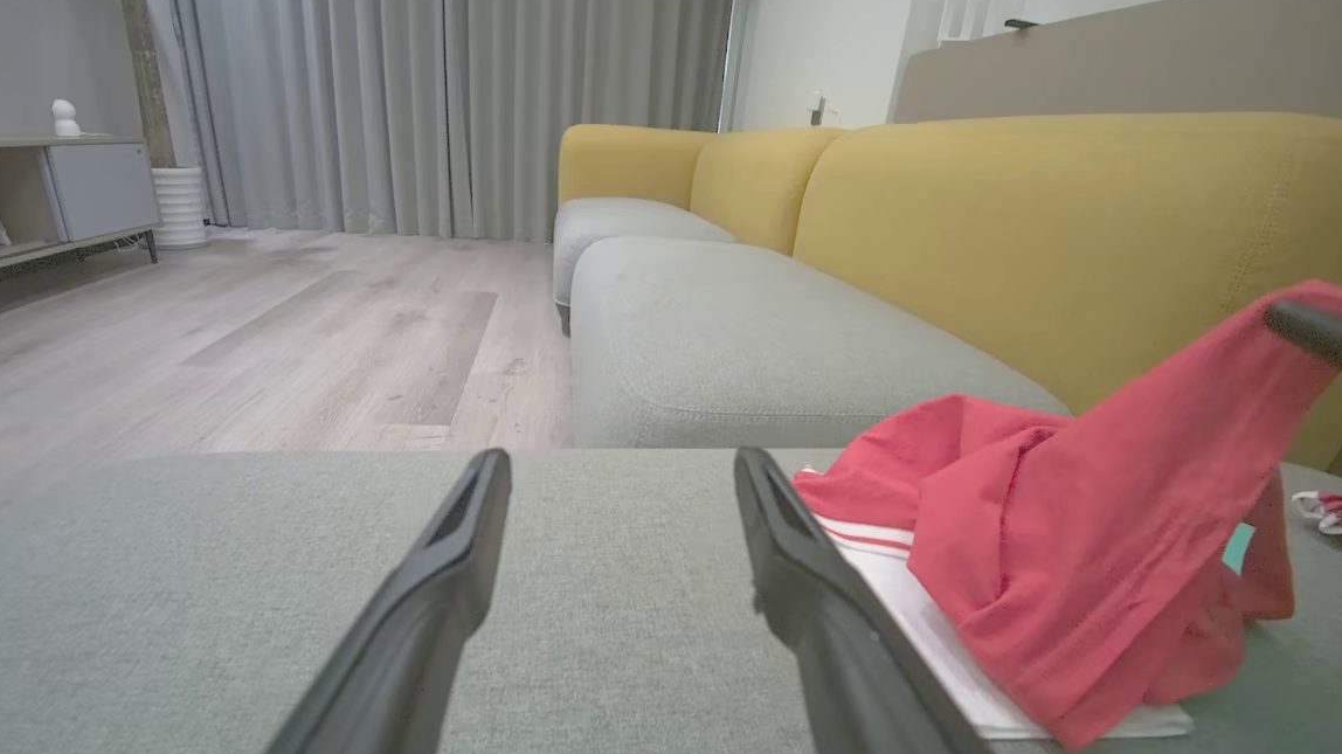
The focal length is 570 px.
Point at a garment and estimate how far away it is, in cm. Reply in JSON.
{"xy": [1063, 547], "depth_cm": 21.6}
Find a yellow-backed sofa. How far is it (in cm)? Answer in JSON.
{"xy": [1040, 220], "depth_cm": 77.1}
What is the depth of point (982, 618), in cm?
21.6
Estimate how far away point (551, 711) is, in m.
0.203
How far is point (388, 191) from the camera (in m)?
3.225
